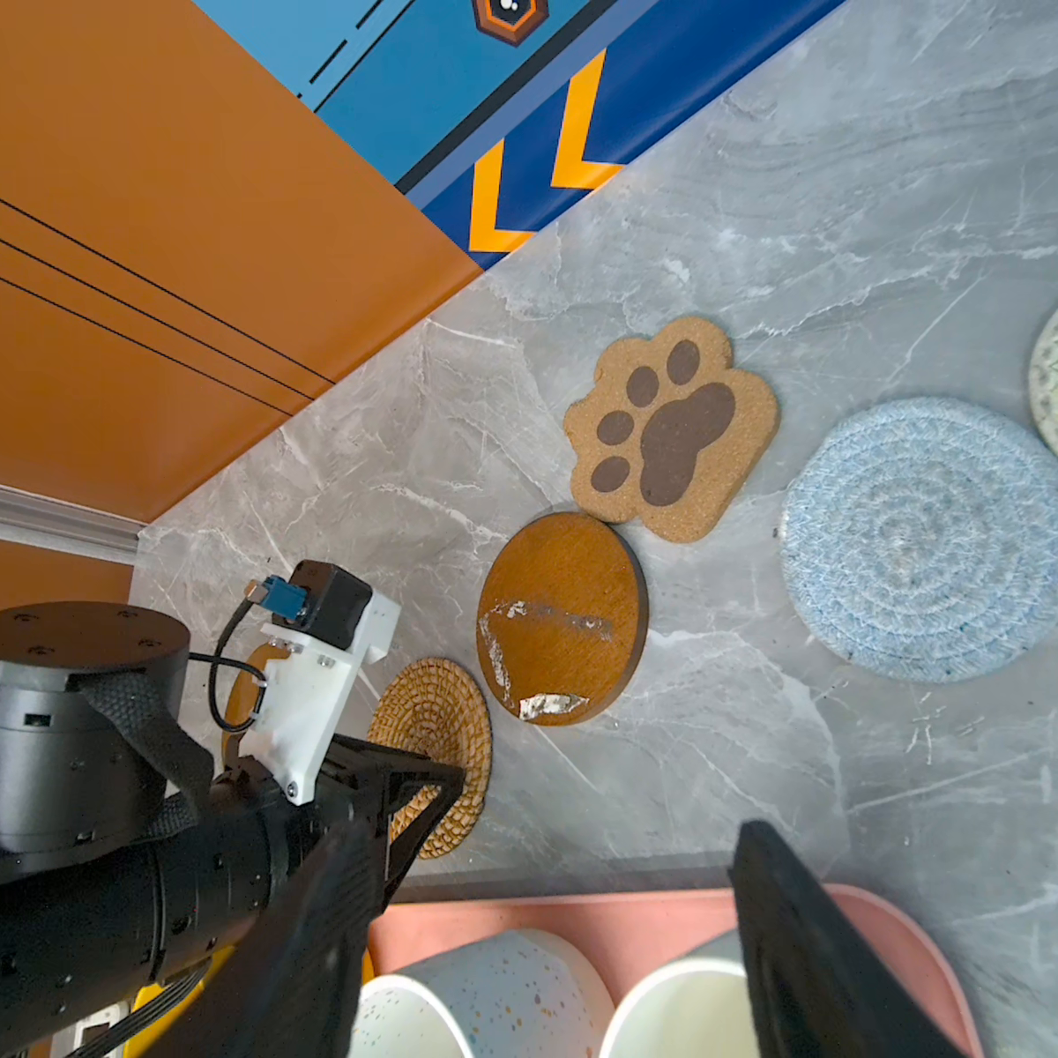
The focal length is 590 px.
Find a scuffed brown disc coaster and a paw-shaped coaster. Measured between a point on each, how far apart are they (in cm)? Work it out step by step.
Scuffed brown disc coaster: at (565, 604), depth: about 32.3 cm
Paw-shaped coaster: at (671, 428), depth: about 31.9 cm
Difference in the image plane: about 10.6 cm
Depth difference = 32.3 - 31.9 = 0.4 cm
Total distance = sqrt(difference in the image plane^2 + depth difference^2) = sqrt(10.6^2 + 0.4^2) = 10.6 cm
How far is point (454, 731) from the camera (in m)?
0.352
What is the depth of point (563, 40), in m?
0.360
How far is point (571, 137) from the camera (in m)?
0.413
